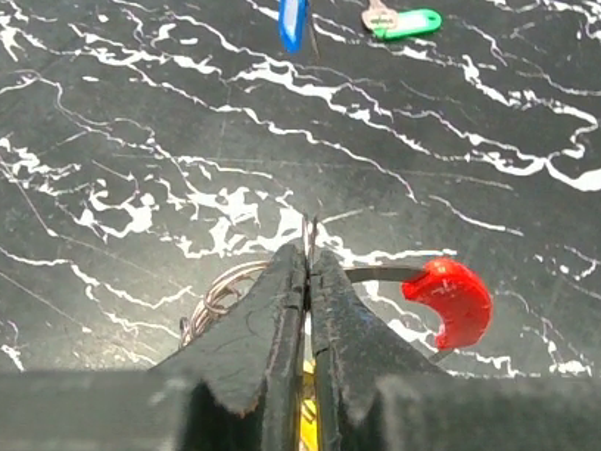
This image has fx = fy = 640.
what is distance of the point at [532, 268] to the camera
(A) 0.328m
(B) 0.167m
A
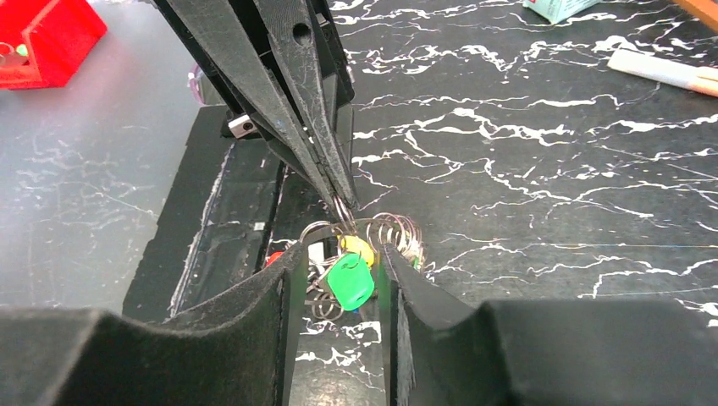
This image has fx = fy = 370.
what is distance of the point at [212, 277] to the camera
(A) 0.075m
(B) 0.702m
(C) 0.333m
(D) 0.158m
C
